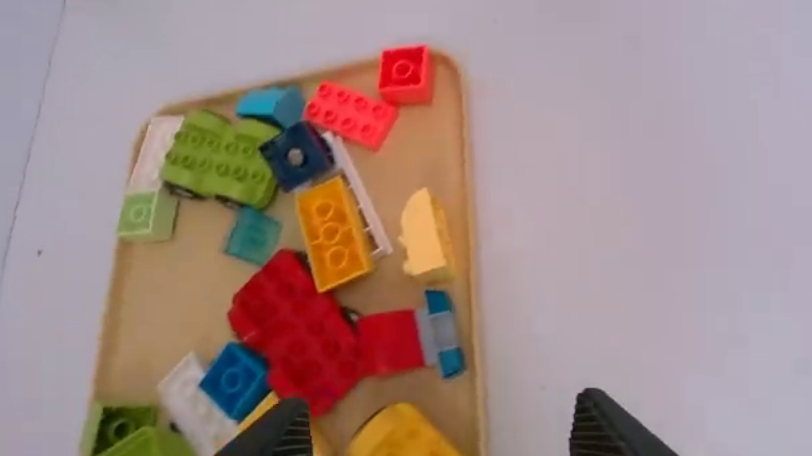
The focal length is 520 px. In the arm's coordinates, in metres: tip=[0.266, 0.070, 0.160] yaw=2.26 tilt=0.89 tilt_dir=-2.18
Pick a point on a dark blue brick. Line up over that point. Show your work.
Dark blue brick: at (296, 153)
Where the gripper would land: (563, 435)
Gap right in the picture ≈ -0.139 m
Gap up in the picture ≈ 0.161 m
Picture right, in the arm's axes = (cos(yaw), sin(yaw)) = (cos(2.26), sin(2.26)) = (-0.636, 0.772)
Picture up, in the arm's axes = (-sin(yaw), cos(yaw)) = (-0.772, -0.636)
Move = gap right · picture right + gap up · picture up = -0.139 · (-0.636, 0.772) + 0.161 · (-0.772, -0.636) = (-0.036, -0.210) m
Target = tip + move = (0.266, 0.070) + (-0.036, -0.210) = (0.230, -0.140) m
Distance to move = √((-0.036)² + (-0.210)²) = 0.213 m
Lined up already (within 0.02 m)? 0.213 ≥ 0.02, so no
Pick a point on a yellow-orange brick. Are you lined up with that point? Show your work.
Yellow-orange brick: at (332, 232)
Where the gripper would land: (563, 435)
Gap right in the picture ≈ -0.120 m
Gap up in the picture ≈ 0.113 m
Picture right, in the arm's axes = (cos(yaw), sin(yaw)) = (cos(2.26), sin(2.26)) = (-0.636, 0.772)
Picture up, in the arm's axes = (-sin(yaw), cos(yaw)) = (-0.772, -0.636)
Move = gap right · picture right + gap up · picture up = -0.120 · (-0.636, 0.772) + 0.113 · (-0.772, -0.636) = (-0.011, -0.165) m
Target = tip + move = (0.266, 0.070) + (-0.011, -0.165) = (0.255, -0.095) m
Distance to move = √((-0.011)² + (-0.165)²) = 0.165 m
Lined up (within 0.02 m)? 0.165 ≥ 0.02, so no
